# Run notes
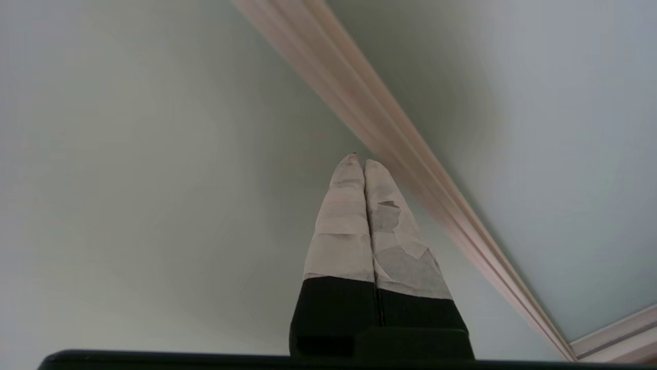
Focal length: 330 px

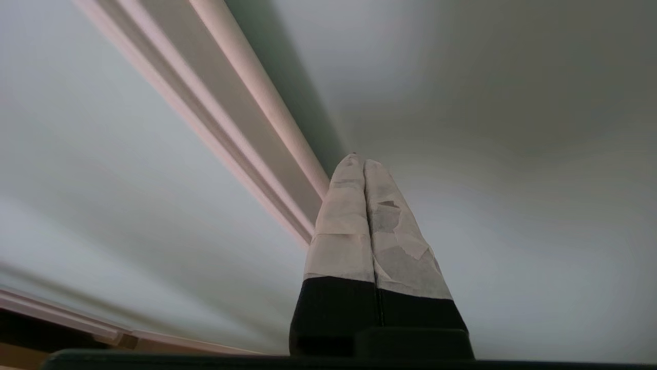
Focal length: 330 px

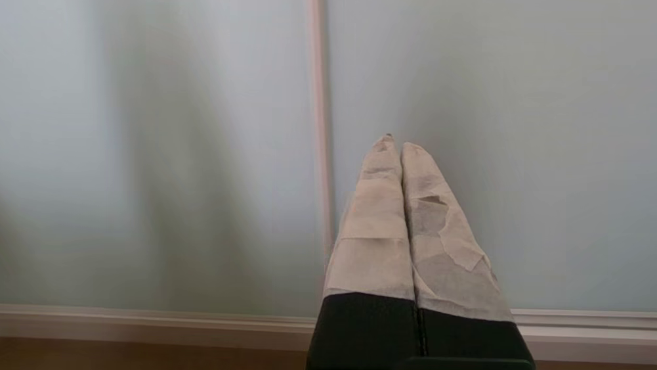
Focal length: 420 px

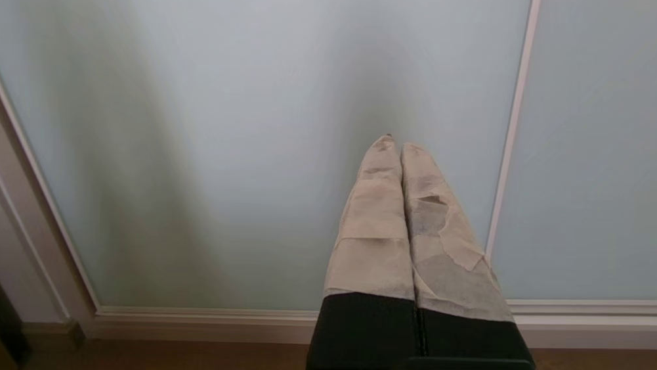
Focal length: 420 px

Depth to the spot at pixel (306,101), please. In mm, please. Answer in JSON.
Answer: {"estimate_mm": 680}
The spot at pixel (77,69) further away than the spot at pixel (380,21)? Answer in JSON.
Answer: {"estimate": true}
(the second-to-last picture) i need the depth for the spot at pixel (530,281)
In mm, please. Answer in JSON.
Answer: {"estimate_mm": 797}
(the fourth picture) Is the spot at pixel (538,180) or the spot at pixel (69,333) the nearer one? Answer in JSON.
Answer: {"estimate": "spot at pixel (538,180)"}
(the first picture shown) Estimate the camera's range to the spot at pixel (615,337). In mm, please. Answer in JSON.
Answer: {"estimate_mm": 525}
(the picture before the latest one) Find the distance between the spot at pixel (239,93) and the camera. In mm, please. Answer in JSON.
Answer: {"estimate_mm": 693}
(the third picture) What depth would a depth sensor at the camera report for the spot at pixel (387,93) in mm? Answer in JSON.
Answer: {"estimate_mm": 661}
